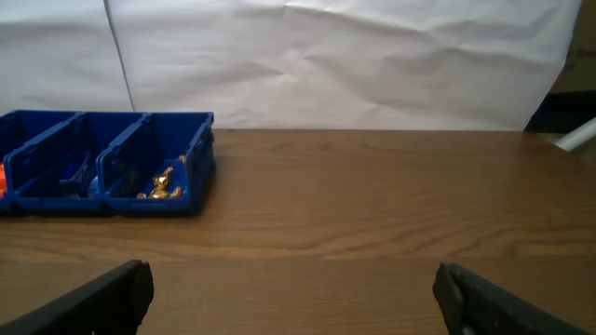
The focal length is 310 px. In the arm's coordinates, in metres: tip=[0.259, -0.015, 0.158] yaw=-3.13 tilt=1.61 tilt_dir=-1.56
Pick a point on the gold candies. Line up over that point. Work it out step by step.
Gold candies: at (164, 184)
Where the gripper would land: below the picture
Error right in the picture ≈ -0.179 m
Error up in the picture ≈ 0.231 m
Picture right, in the arm's axes = (cos(yaw), sin(yaw)) = (cos(-3.13), sin(-3.13)) = (-1.000, -0.012)
Picture up, in the arm's axes = (-sin(yaw), cos(yaw)) = (0.012, -1.000)
Move = error right × picture right + error up × picture up = -0.179 × (-1.000, -0.012) + 0.231 × (0.012, -1.000) = (0.182, -0.229) m
Target = tip + move = (0.259, -0.015) + (0.182, -0.229) = (0.441, -0.244) m
Distance to move = √(0.182² + (-0.229)²) = 0.293 m
Already lined up (within 0.02 m)? 0.293 ≥ 0.02, so no
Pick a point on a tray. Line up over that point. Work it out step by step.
Tray: at (190, 177)
Where the gripper would land: below the picture
Error right in the picture ≈ -0.132 m
Error up in the picture ≈ 0.206 m
Picture right, in the arm's axes = (cos(yaw), sin(yaw)) = (cos(-3.13), sin(-3.13)) = (-1.000, -0.012)
Picture up, in the arm's axes = (-sin(yaw), cos(yaw)) = (0.012, -1.000)
Move = error right × picture right + error up × picture up = -0.132 × (-1.000, -0.012) + 0.206 × (0.012, -1.000) = (0.134, -0.204) m
Target = tip + move = (0.259, -0.015) + (0.134, -0.204) = (0.393, -0.219) m
Distance to move = √(0.134² + (-0.204)²) = 0.244 m
Already lined up (within 0.02 m)? 0.244 ≥ 0.02, so no
